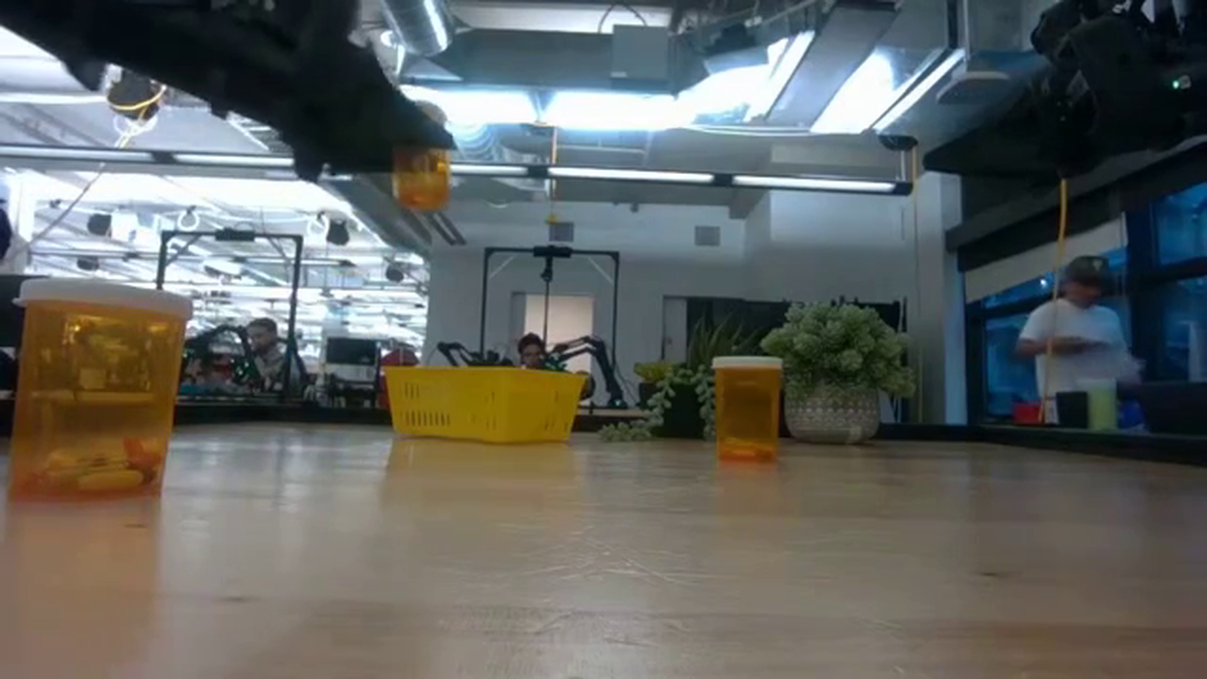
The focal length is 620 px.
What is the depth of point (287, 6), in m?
0.390
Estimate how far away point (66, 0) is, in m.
0.362
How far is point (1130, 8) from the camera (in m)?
0.370
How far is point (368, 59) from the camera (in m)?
0.386
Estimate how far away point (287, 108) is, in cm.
38.6
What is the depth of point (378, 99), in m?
0.402
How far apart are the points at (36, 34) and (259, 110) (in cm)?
12.8
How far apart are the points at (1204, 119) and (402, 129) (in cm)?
50.1
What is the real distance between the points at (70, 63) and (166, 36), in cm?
5.2
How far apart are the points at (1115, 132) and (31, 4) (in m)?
0.618
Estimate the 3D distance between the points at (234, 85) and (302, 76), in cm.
8.2
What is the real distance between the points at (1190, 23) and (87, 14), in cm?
66.9
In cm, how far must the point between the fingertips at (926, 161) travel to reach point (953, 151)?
1.9
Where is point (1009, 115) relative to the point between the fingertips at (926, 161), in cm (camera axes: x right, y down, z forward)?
3.5, -1.9, -3.9
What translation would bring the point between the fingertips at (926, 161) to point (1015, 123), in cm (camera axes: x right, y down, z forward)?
4.1, -1.5, -3.6
